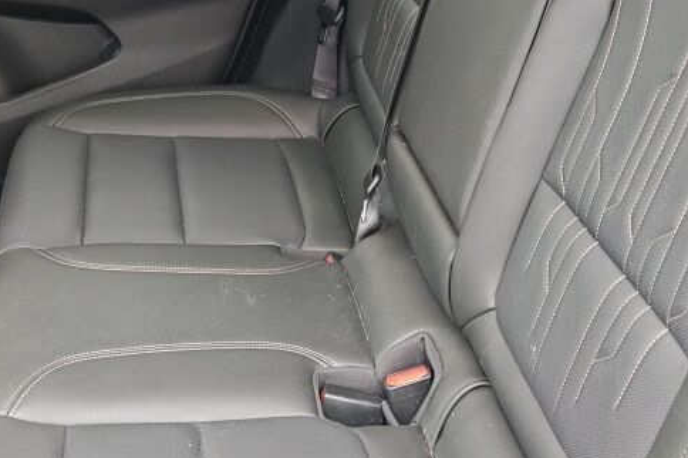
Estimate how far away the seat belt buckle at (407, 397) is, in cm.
108.3
